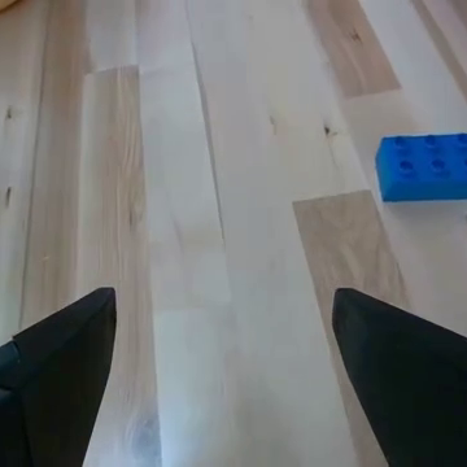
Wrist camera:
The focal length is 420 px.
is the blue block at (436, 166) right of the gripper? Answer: Yes.
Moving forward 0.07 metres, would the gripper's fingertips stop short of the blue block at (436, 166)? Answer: Yes.
